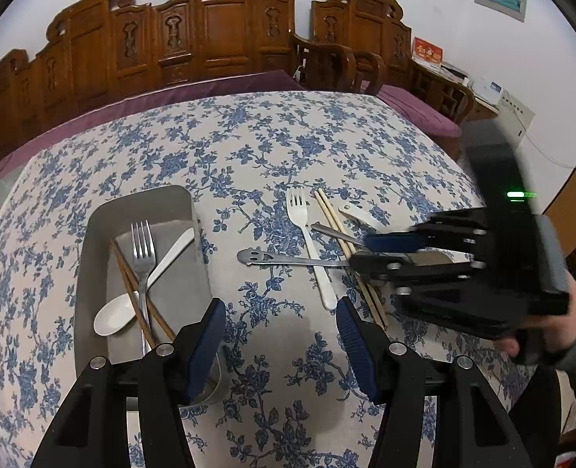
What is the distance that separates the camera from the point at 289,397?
0.167 metres

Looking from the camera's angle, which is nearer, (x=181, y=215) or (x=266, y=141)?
(x=181, y=215)

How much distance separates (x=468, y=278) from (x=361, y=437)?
0.158m

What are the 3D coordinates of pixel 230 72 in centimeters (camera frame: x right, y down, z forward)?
(-27.0, -78.7, 96.0)

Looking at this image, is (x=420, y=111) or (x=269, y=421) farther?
(x=420, y=111)

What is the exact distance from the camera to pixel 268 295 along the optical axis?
0.225m

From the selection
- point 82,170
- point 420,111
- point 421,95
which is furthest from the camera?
point 421,95

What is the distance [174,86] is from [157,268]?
108.8 cm

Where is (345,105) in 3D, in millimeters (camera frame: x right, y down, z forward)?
(150, -334, 552)

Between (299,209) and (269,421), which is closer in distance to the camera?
(269,421)

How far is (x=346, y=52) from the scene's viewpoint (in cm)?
60.1

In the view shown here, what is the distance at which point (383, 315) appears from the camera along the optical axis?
21.9cm

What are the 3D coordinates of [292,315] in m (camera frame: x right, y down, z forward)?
(0.005, 0.076, 0.215)

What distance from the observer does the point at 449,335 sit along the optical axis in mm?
209

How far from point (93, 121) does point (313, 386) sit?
3.775ft

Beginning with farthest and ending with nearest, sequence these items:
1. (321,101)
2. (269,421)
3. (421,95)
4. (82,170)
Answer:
1. (421,95)
2. (321,101)
3. (82,170)
4. (269,421)

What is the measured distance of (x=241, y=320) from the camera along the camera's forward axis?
0.206 m

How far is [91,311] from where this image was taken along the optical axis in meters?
0.158

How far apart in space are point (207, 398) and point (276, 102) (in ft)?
1.855

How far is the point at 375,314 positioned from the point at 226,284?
0.493 ft

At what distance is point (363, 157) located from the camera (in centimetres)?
39.4

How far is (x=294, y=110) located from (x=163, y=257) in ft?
1.391

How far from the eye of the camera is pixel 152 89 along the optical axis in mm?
870
